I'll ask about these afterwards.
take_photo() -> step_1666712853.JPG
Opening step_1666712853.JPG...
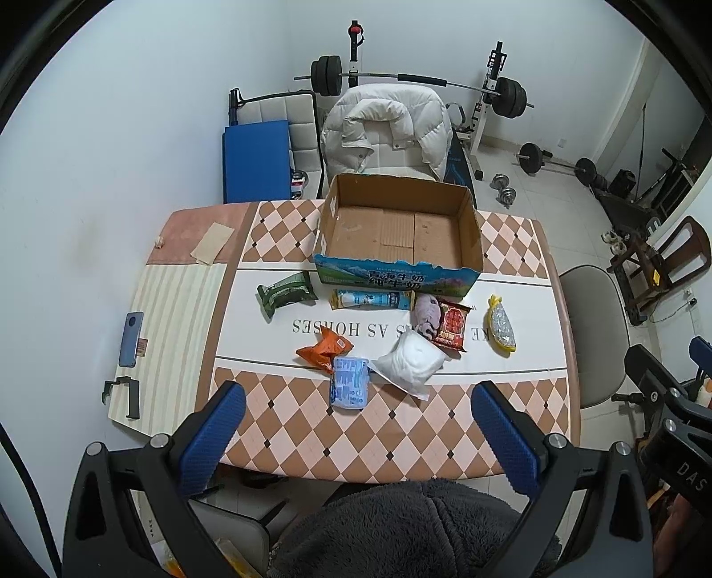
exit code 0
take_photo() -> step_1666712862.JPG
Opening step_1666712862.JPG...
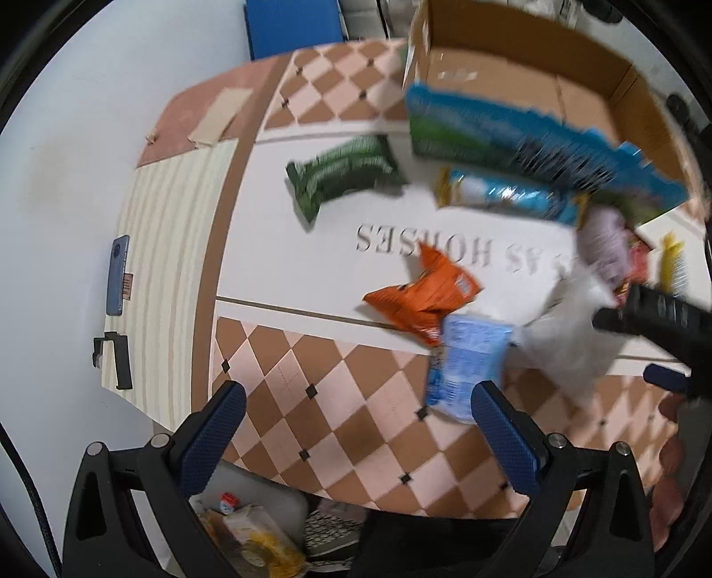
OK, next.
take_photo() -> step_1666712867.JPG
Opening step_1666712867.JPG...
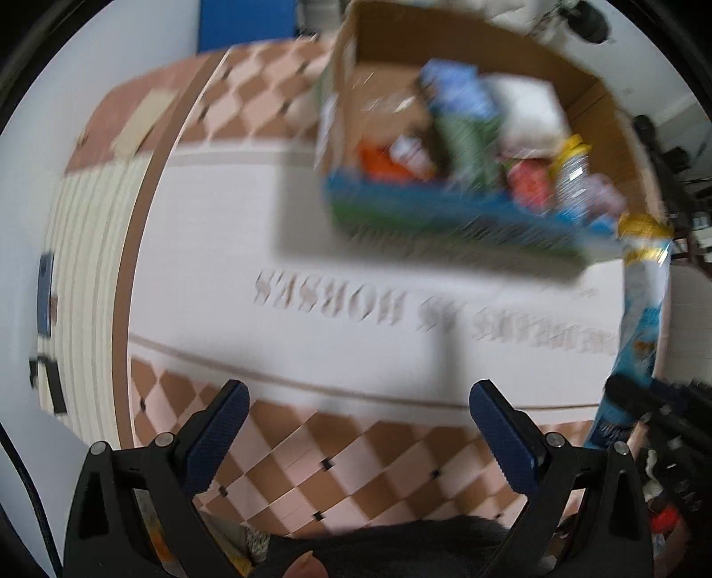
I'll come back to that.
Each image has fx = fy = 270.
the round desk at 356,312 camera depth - 26.2 cm
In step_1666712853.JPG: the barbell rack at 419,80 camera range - 135.1 cm
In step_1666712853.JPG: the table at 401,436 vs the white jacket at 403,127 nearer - The table
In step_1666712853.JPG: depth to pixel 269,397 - 49.2 cm
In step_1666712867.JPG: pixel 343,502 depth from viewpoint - 25.7 cm
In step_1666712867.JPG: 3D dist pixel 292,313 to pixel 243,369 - 8.0 cm
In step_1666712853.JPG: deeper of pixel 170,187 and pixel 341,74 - Pixel 341,74
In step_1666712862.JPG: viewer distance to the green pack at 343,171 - 25.1 cm
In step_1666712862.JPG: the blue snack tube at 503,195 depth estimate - 22.9 cm
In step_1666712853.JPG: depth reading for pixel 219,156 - 94.5 cm
